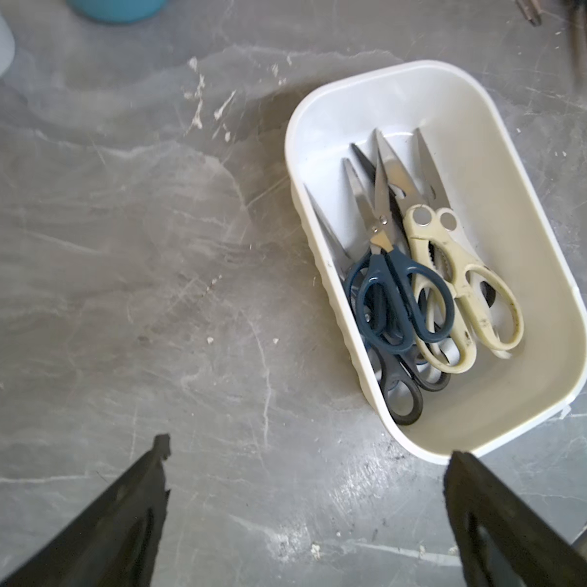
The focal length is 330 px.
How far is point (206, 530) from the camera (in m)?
0.227
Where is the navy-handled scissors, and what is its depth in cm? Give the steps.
Location: (390, 267)
Edges: (345, 158), (414, 336)
Apparent size = sqrt((414 - 345)**2 + (336 - 158)**2) = 191 px
Real size ~ 15.0 cm
Distance from the camera = focal length * real size / apparent size = 330 * 15.0 / 191 = 25.9 cm
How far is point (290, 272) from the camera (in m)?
0.264
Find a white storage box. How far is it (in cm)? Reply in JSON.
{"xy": [494, 400], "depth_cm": 23.7}
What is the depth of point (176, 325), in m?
0.244
